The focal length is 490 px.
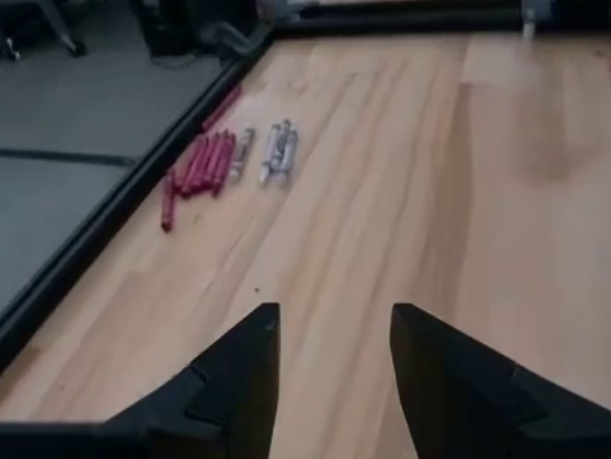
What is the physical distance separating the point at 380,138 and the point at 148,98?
2.38m

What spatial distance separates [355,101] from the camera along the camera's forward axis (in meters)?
0.50

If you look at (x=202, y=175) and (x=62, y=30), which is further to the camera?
(x=62, y=30)

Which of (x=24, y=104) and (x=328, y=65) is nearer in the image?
(x=328, y=65)

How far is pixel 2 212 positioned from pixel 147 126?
0.74 m

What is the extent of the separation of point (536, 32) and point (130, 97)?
8.029 feet

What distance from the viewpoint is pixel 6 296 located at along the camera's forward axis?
1.61 meters

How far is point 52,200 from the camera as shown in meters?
2.00

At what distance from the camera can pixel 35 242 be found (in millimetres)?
1807

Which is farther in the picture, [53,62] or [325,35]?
[53,62]

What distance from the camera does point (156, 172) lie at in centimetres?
44.8

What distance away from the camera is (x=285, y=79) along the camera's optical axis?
1.853 ft

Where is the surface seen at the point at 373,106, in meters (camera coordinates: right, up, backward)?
(0.067, 0.121, -0.487)

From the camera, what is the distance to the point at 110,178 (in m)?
2.05

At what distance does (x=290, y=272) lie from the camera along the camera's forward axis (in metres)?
0.34

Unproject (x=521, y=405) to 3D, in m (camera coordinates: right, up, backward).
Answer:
(0.028, -0.023, -0.062)

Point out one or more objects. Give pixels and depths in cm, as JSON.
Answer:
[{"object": "maroon", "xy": [193, 162], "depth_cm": 45.3}]
